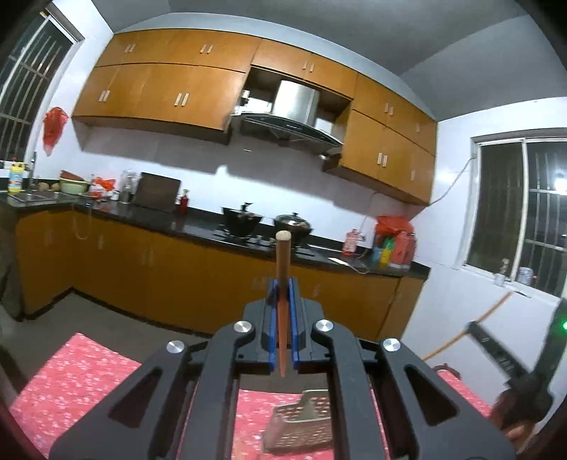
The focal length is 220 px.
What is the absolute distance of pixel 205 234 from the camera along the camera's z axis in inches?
52.99

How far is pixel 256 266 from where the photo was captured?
137.7 cm

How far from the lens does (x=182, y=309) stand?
4.316ft

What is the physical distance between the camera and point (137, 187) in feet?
5.19

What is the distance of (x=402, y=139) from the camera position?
5.587 feet

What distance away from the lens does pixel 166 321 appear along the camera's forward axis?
130.6 centimetres

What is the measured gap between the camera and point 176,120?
1.32 meters

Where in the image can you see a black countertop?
(198, 226)

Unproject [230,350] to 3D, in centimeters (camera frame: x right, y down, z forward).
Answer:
(-1.7, 4.0, 6.4)

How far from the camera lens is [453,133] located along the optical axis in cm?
157.9

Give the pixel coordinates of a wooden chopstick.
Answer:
(282, 262)

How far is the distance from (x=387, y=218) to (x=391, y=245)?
317 mm

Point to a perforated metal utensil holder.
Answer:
[300,425]

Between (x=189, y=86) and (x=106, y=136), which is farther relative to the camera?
(x=106, y=136)

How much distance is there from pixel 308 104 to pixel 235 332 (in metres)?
1.84

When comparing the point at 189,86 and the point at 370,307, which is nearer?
the point at 189,86

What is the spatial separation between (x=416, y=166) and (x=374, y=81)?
92.1cm

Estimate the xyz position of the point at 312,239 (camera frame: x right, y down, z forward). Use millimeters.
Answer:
(281, 79, 2029)

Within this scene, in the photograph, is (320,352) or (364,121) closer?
(320,352)

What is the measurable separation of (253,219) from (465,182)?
1922mm

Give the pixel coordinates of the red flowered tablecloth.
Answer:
(78, 374)
